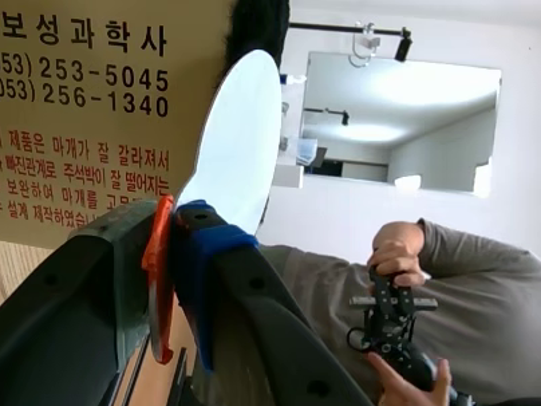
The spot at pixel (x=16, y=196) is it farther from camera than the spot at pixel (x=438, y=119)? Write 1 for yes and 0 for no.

0

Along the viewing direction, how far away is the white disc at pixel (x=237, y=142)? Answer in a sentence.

The camera sees the white disc at pixel (x=237, y=142) at a depth of 0.16 m.

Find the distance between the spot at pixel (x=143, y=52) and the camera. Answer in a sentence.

In camera coordinates, the spot at pixel (x=143, y=52) has a depth of 0.14 m.

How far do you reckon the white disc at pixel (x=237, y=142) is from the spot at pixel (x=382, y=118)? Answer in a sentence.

distance from the white disc at pixel (x=237, y=142) to the spot at pixel (x=382, y=118) is roughly 2.52 m

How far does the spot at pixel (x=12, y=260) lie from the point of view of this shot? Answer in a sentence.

The z-distance from the camera to the spot at pixel (x=12, y=260) is 0.24 m.

